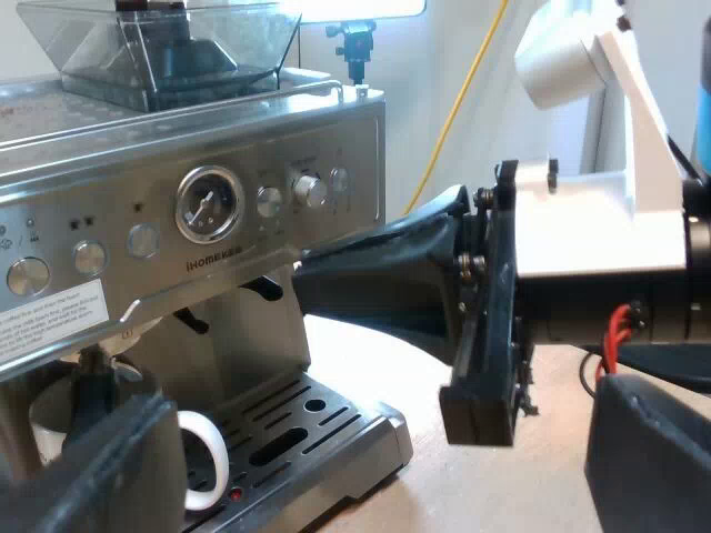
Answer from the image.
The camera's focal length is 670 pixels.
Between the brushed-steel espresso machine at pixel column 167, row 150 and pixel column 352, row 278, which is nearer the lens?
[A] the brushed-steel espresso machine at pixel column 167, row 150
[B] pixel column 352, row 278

[B] pixel column 352, row 278

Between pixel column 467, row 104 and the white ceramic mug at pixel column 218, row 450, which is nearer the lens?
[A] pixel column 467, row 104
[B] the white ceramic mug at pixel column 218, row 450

[B] the white ceramic mug at pixel column 218, row 450

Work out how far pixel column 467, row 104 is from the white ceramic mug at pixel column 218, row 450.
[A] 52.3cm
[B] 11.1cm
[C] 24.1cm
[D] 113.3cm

[D] 113.3cm

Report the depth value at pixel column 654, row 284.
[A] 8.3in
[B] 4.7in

[A] 8.3in

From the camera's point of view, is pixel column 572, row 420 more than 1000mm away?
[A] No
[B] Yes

[A] No

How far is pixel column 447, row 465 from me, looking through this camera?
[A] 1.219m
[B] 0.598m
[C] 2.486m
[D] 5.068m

[B] 0.598m

